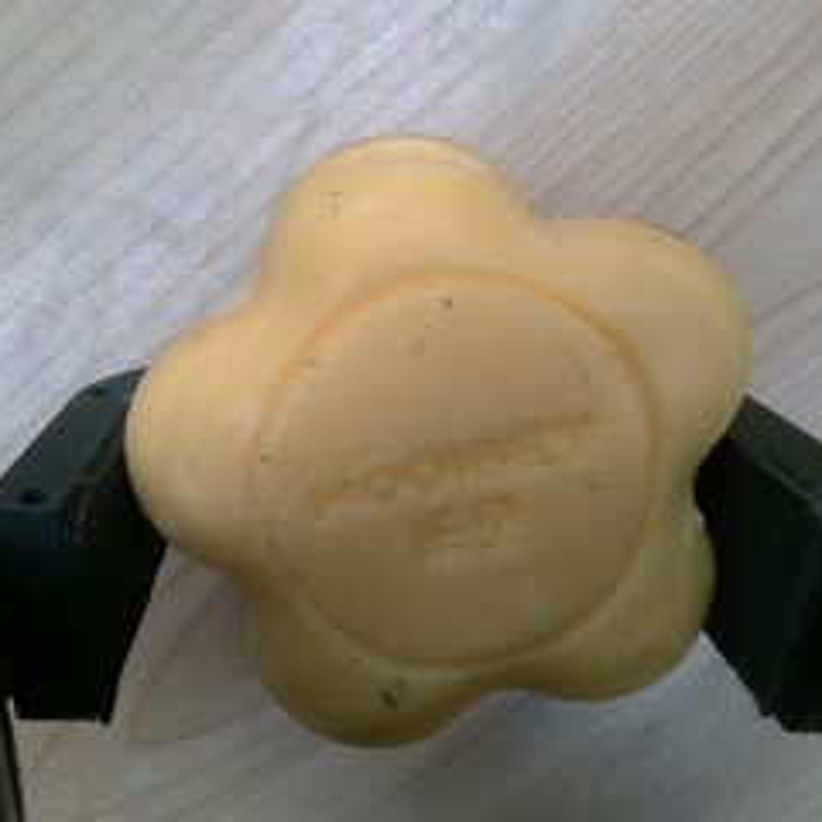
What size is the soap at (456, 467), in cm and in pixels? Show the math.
Real size ≈ 5.9 cm
Edge pixels: (170, 348), (711, 574)
Apparent size = √((711 - 170)² + (574 - 348)²) = 586 px
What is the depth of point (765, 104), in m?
0.105
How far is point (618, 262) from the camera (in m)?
0.065
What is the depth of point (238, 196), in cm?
11.0
